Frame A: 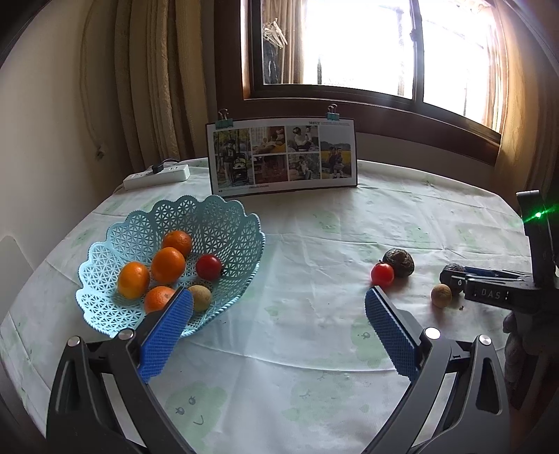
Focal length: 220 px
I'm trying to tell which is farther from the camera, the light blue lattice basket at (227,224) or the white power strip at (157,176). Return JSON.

{"answer": "white power strip"}

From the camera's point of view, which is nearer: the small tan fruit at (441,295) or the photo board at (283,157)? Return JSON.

{"answer": "small tan fruit"}

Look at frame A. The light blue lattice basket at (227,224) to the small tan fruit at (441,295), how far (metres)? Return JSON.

{"answer_m": 0.266}

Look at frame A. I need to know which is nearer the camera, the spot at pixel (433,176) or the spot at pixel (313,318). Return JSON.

{"answer": "spot at pixel (313,318)"}

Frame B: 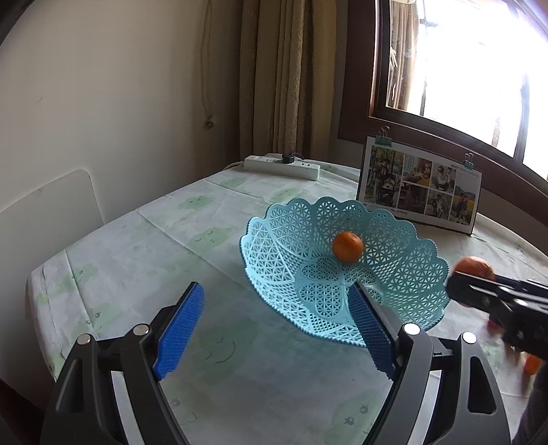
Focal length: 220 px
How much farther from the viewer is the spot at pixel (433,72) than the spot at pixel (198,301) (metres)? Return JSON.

{"answer_m": 0.512}

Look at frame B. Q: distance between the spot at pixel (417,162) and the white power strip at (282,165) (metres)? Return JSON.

{"answer_m": 0.303}

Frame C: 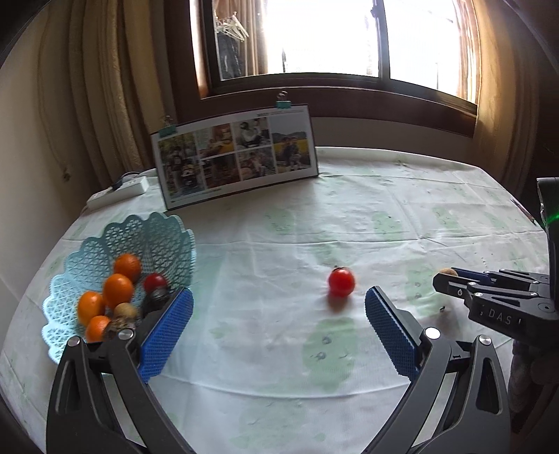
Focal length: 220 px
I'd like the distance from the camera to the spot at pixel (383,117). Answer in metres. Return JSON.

{"answer_m": 0.646}

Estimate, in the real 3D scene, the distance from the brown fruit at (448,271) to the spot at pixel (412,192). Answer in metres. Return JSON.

{"answer_m": 0.221}

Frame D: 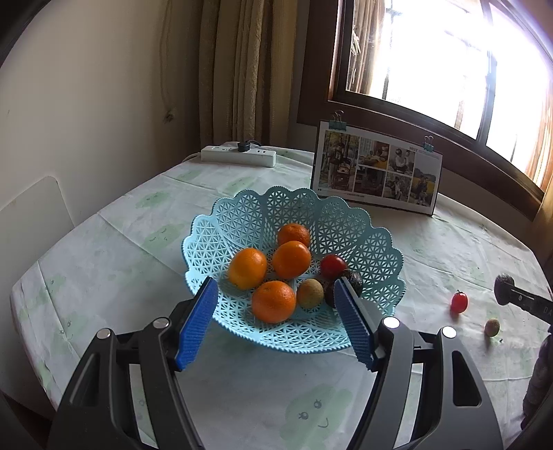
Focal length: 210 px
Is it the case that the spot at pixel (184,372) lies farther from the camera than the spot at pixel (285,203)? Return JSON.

{"answer": false}

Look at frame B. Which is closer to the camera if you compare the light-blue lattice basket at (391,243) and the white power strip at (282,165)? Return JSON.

{"answer": "light-blue lattice basket"}

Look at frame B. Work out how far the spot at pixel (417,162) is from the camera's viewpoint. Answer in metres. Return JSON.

{"answer_m": 0.344}

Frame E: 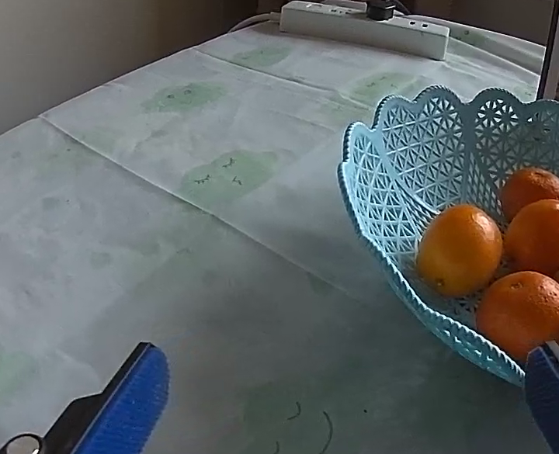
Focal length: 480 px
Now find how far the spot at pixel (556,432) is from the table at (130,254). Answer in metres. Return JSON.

{"answer_m": 0.195}

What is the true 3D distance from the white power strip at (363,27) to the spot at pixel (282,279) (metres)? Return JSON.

{"answer_m": 0.358}

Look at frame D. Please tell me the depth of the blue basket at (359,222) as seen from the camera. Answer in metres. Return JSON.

{"answer_m": 0.250}

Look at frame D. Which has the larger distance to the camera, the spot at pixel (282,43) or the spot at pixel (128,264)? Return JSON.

{"answer": "spot at pixel (282,43)"}

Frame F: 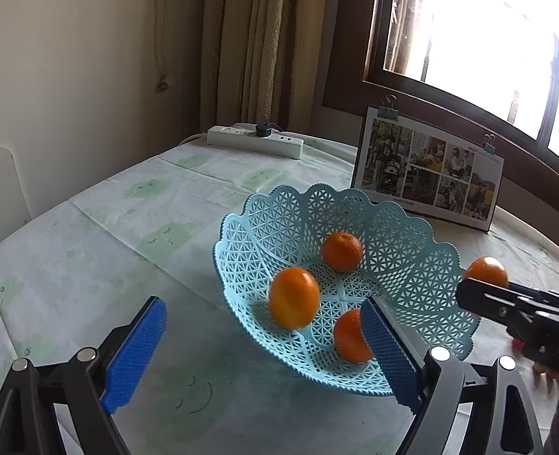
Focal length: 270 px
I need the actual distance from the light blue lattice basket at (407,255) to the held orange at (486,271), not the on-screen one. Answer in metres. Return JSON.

{"answer_m": 0.123}

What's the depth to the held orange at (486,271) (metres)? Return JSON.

{"answer_m": 0.126}

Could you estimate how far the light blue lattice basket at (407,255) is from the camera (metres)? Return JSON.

{"answer_m": 0.249}

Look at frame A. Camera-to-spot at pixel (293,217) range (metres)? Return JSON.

{"answer_m": 0.330}

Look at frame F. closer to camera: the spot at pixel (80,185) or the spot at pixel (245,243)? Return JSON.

{"answer": "spot at pixel (245,243)"}

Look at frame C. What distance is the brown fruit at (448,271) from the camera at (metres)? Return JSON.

{"answer_m": 0.159}

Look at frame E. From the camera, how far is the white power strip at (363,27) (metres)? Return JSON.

{"answer_m": 0.470}

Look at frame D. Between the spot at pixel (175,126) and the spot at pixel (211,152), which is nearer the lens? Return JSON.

{"answer": "spot at pixel (211,152)"}

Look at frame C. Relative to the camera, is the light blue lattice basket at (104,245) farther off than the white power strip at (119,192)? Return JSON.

{"answer": false}

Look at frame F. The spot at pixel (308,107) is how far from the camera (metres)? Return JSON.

{"answer_m": 0.758}

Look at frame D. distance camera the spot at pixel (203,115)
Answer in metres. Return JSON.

{"answer_m": 0.718}

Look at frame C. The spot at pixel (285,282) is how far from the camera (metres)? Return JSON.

{"answer_m": 0.216}

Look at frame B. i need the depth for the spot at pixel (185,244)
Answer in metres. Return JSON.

{"answer_m": 0.274}

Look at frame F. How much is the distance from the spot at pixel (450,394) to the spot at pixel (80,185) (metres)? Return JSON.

{"answer_m": 0.749}

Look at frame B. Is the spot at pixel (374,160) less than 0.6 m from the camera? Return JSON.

{"answer": true}

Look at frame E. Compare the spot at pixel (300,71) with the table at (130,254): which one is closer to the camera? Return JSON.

{"answer": "table at (130,254)"}

